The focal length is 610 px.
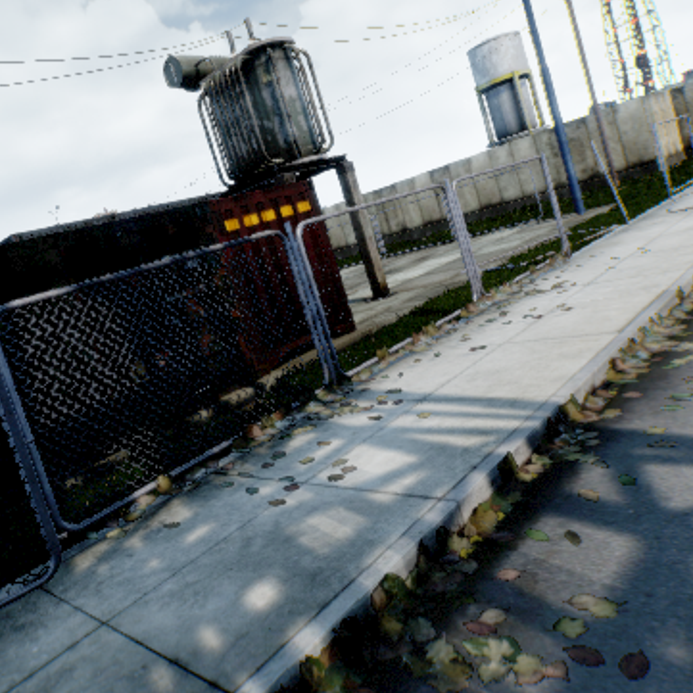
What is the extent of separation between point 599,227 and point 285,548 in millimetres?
15361

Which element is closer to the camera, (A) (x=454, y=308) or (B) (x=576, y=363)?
(B) (x=576, y=363)

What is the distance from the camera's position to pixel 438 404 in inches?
250

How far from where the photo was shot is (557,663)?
3002mm

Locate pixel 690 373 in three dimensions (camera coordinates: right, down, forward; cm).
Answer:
(302, 21, 595)

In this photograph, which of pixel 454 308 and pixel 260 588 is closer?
pixel 260 588

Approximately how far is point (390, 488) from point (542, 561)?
49.5 inches

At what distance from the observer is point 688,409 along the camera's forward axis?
206 inches

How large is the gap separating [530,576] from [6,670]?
314cm

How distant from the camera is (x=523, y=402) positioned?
227 inches

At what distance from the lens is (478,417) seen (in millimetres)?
5682

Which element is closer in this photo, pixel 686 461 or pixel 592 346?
pixel 686 461

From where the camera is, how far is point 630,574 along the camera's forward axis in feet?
11.4

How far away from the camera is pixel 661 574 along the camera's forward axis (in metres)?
3.42

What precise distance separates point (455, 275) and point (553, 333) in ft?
26.7

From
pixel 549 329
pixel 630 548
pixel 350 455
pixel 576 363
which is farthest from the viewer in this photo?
pixel 549 329

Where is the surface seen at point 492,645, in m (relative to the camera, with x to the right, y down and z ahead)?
(0.68, 1.44, 3.20)

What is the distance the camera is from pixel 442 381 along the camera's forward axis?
23.3 feet

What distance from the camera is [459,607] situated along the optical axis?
3.54 m

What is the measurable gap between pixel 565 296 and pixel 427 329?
219 centimetres

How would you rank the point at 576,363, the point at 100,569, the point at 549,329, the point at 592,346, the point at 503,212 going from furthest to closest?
the point at 503,212, the point at 549,329, the point at 592,346, the point at 576,363, the point at 100,569

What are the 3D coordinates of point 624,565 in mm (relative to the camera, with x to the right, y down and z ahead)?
(1448, 1149, 3562)

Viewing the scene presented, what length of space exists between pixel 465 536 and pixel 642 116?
29.2 m
